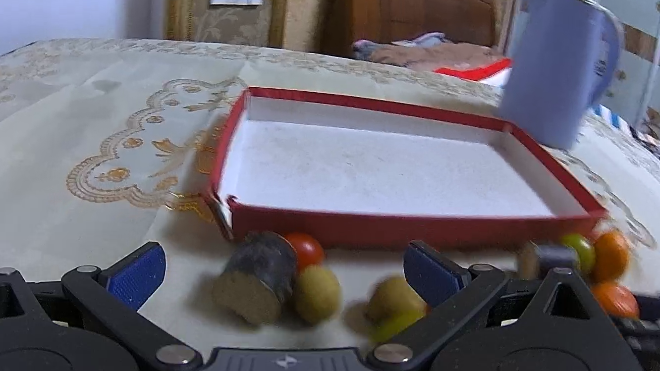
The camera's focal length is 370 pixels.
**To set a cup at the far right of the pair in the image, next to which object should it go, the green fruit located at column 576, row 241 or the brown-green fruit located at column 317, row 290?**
The green fruit.

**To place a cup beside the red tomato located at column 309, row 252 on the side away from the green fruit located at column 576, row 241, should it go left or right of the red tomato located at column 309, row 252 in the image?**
Left.

